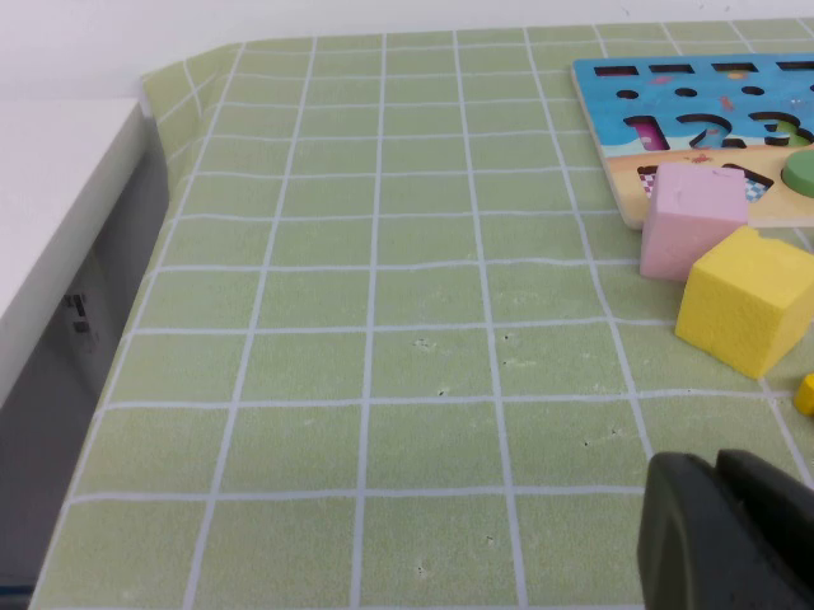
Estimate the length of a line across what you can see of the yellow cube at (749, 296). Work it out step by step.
True span ≈ 5.0 cm
Edges: (719, 358), (778, 240)
Apparent span = √((778 − 719)² + (358 − 240)²) = 132 px
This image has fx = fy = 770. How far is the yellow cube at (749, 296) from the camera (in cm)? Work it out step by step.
Distance = focal length × true span ÷ apparent span = 770 × 5.0 ÷ 132 = 29.2 cm
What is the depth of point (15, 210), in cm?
45.6
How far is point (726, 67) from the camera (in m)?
0.49
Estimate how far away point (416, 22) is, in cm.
56.9
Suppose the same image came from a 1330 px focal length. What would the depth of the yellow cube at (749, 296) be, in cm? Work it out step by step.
Distance = focal length × true span ÷ apparent span = 1330 × 5.0 ÷ 132 = 50.4 cm
